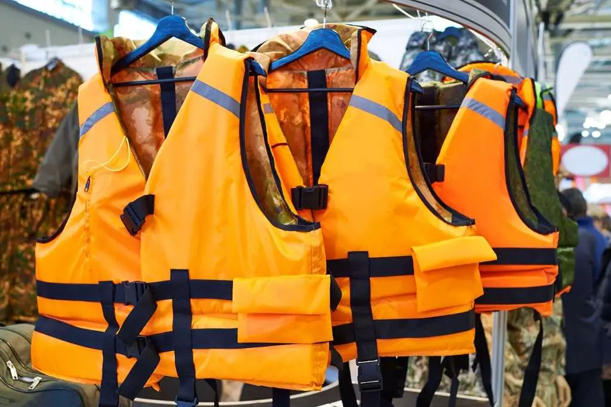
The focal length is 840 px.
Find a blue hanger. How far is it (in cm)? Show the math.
Pixel: (159, 39)
Endpoints: (110, 68), (187, 26)
Apparent span = √((187 − 110)² + (68 − 26)²) = 88 px
Actual span ≈ 16.5 cm
Distance = focal length × actual span ÷ apparent span = 840 × 16.5 ÷ 88 = 157.5 cm
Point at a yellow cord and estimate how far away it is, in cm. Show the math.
Pixel: (109, 160)
Endpoints: (85, 173), (130, 149)
Apparent span = √((130 − 85)² + (173 − 149)²) = 51 px
Actual span ≈ 9.5 cm
Distance = focal length × actual span ÷ apparent span = 840 × 9.5 ÷ 51 = 156.5 cm
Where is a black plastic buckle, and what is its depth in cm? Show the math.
Pixel: (310, 197)
Endpoints: (291, 198), (328, 196)
Apparent span = √((328 − 291)² + (198 − 196)²) = 37 px
Actual span ≈ 7.0 cm
Distance = focal length × actual span ÷ apparent span = 840 × 7.0 ÷ 37 = 158.9 cm
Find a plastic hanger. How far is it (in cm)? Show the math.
Pixel: (314, 46)
Endpoints: (269, 66), (341, 39)
Apparent span = √((341 − 269)² + (66 − 39)²) = 77 px
Actual span ≈ 15.4 cm
Distance = focal length × actual span ÷ apparent span = 840 × 15.4 ÷ 77 = 168.0 cm
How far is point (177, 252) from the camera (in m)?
1.50
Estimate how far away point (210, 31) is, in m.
1.54
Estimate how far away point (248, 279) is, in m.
1.46
